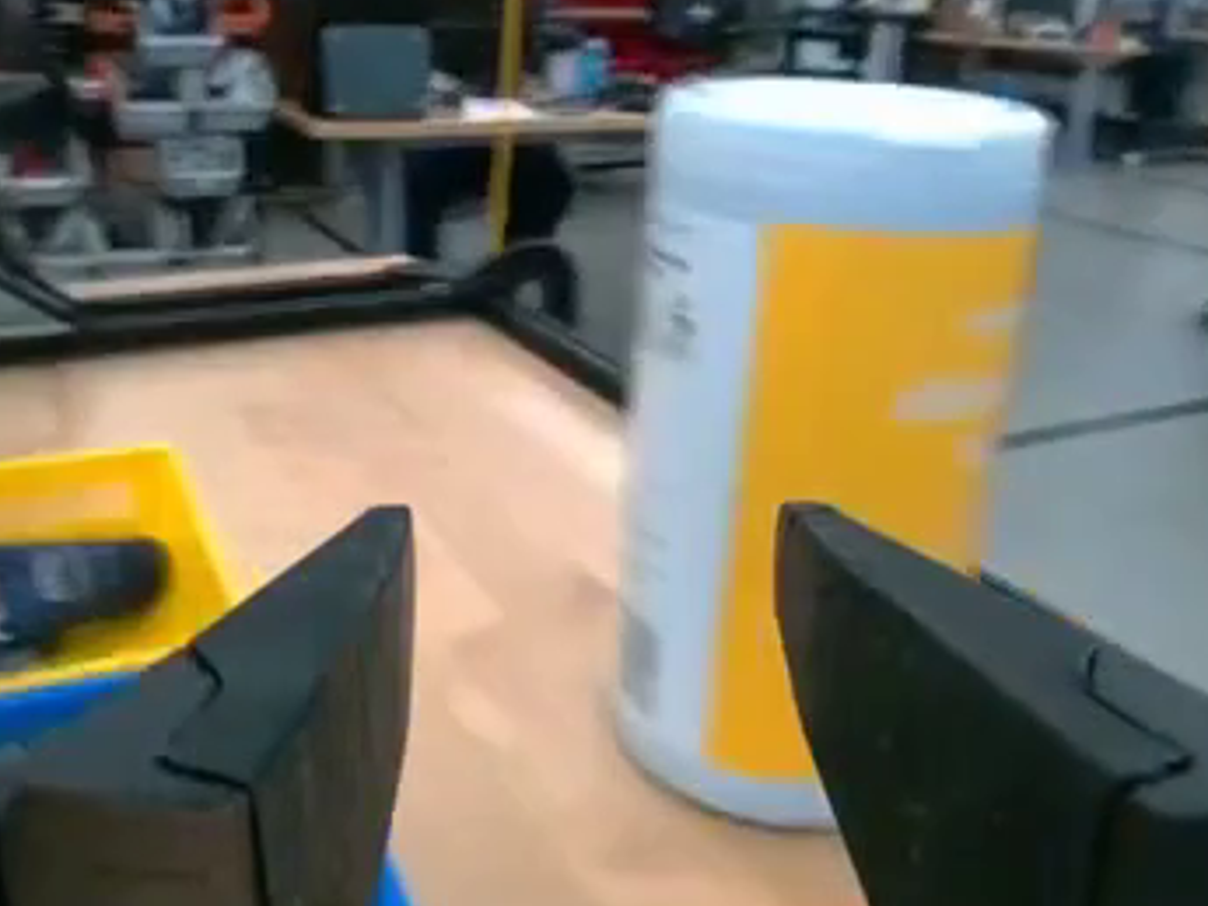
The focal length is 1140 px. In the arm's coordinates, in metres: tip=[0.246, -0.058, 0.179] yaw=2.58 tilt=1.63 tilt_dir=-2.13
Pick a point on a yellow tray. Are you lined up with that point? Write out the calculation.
Yellow tray: pixel (99, 491)
Going straight down, the gripper lands: below the picture
Gap right in the picture ≈ -0.162 m
Gap up in the picture ≈ 0.309 m
Picture right, in the arm's axes = (cos(yaw), sin(yaw)) = (cos(2.58), sin(2.58)) = (-0.846, 0.533)
Picture up, in the arm's axes = (-sin(yaw), cos(yaw)) = (-0.533, -0.846)
Move = gap right * picture right + gap up * picture up = -0.162 * (-0.846, 0.533) + 0.309 * (-0.533, -0.846) = (-0.028, -0.348) m
New position = tip + move = (0.246, -0.058) + (-0.028, -0.348) = (0.218, -0.406) m
Distance to move = sqrt((-0.028)^2 + (-0.348)^2) = 0.349 m
Lined up (within 0.02 m)? 0.349 >= 0.02, so no
